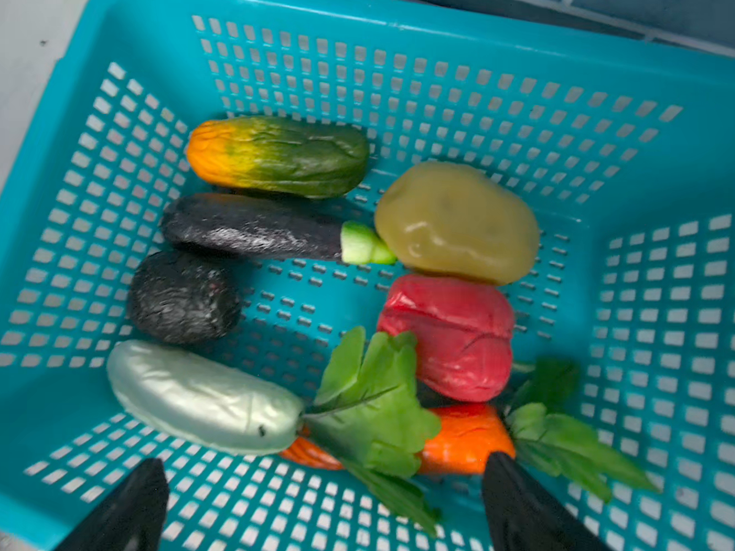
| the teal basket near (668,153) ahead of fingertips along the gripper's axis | 13.1 centimetres |
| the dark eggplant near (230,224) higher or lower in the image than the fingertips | Higher |
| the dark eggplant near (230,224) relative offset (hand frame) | Left 5.3 centimetres, then up 0.1 centimetres, then forward 15.9 centimetres |
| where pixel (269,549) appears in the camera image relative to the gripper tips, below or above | Below |
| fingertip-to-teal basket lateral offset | Right 18.1 centimetres |
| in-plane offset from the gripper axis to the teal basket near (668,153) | Right 18.1 centimetres, then up 4.8 centimetres |
